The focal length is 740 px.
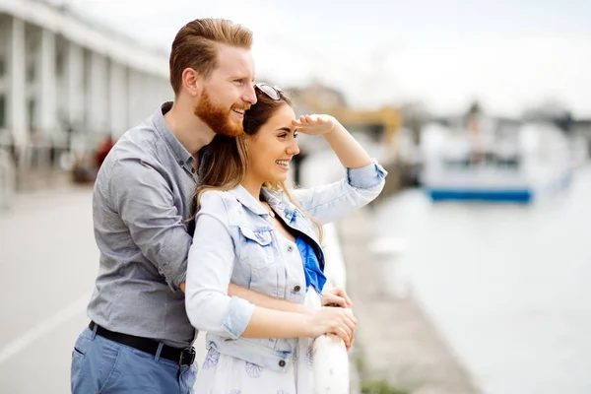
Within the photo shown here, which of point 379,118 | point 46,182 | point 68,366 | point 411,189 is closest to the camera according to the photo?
point 68,366

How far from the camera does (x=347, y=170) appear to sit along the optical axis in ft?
8.92

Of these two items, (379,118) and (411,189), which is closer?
(411,189)

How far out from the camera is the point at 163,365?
2.39 m

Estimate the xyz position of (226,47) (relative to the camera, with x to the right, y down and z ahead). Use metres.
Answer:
(-0.22, -0.47, 2.31)

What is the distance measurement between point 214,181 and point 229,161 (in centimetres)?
8

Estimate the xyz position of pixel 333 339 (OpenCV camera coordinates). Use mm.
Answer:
(102, 385, 1991)

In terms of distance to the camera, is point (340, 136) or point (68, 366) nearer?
point (340, 136)

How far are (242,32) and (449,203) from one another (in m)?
44.7

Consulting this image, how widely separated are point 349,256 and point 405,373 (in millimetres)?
6549

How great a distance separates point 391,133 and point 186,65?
72597mm

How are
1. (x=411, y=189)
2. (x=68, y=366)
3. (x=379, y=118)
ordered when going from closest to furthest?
(x=68, y=366) < (x=411, y=189) < (x=379, y=118)

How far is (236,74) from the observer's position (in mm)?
2311

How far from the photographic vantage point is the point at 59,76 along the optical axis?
123 ft

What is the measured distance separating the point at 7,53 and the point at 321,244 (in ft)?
96.4

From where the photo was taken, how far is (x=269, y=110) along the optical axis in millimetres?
2322

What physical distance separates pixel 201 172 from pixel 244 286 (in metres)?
0.45

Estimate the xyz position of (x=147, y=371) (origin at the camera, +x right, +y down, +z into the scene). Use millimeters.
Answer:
(-474, 559, 2355)

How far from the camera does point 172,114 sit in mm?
2441

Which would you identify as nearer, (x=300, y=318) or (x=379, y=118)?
(x=300, y=318)

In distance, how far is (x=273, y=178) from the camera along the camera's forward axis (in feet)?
7.70

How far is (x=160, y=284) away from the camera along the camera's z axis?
2.34m

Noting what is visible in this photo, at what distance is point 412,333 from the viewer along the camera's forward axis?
8.20 metres
